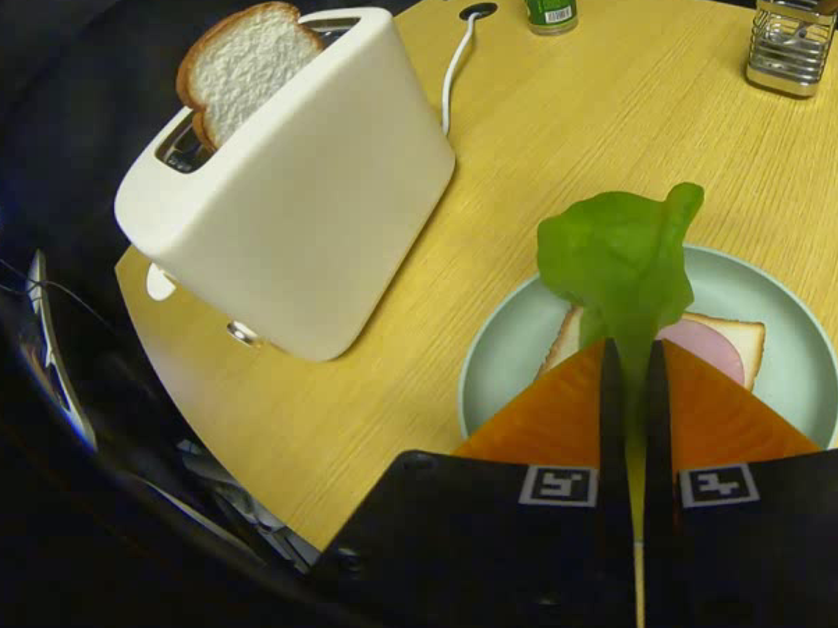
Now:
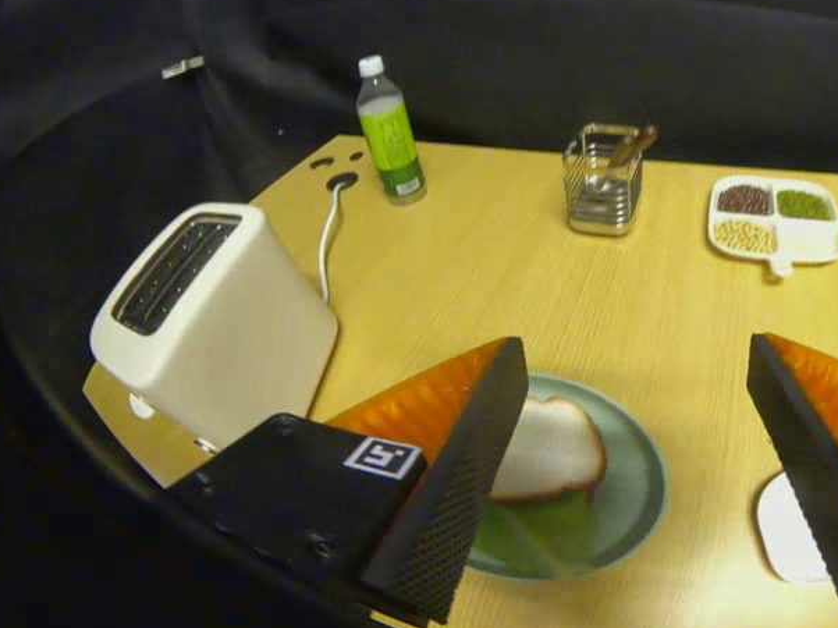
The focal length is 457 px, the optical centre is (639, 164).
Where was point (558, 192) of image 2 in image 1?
[732, 41]
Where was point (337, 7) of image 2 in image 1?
out of view
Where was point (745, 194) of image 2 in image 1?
out of view
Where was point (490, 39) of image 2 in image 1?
out of view
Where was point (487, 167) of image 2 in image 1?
[652, 13]
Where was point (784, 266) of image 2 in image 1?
out of view
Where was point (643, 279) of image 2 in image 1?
[829, 152]
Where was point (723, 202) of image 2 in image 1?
out of view
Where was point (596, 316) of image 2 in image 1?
[774, 185]
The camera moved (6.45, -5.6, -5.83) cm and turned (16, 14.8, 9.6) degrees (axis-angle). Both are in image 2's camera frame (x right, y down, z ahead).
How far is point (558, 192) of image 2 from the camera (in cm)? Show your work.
Match in image 1: (732, 41)
Lens distortion: too large to triangulate
Depth ≈ 59.2 cm
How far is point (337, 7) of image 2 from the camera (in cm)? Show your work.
Match in image 1: out of view, so can't triangulate
Depth ≈ 63.3 cm
